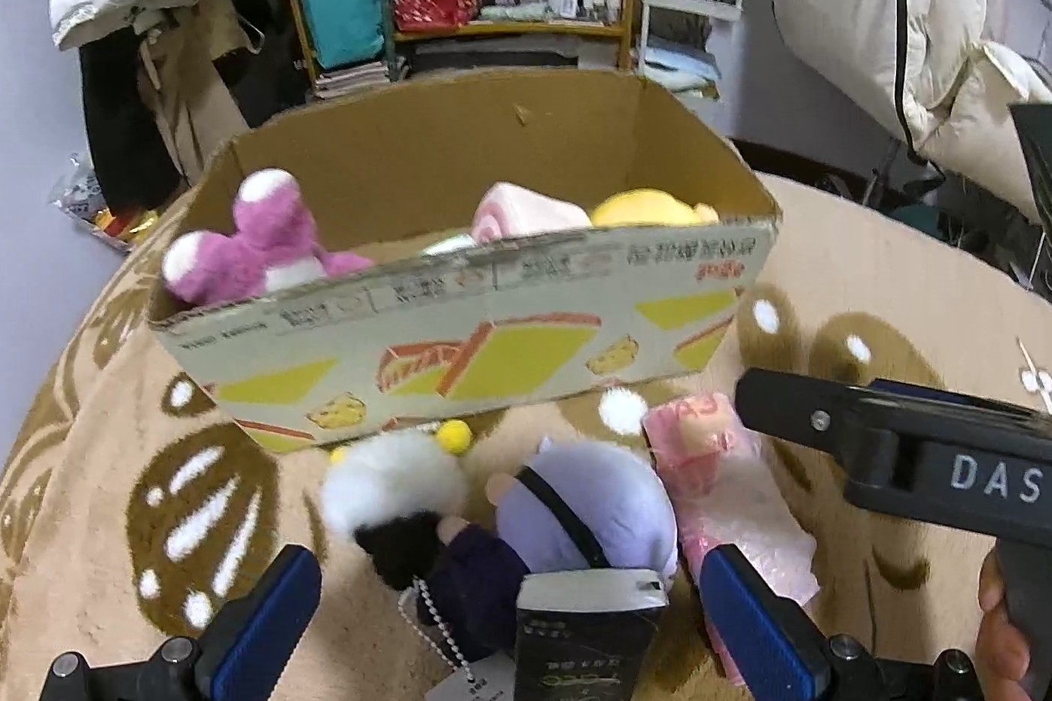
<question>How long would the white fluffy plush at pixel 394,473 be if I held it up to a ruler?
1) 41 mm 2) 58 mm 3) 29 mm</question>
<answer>2</answer>
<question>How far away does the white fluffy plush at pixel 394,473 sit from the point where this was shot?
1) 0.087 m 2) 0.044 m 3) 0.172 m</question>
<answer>3</answer>
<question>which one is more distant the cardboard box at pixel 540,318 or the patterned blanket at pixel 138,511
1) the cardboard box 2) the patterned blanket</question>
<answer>2</answer>
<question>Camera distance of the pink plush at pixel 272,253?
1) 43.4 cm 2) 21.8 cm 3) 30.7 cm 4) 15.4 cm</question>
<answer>4</answer>
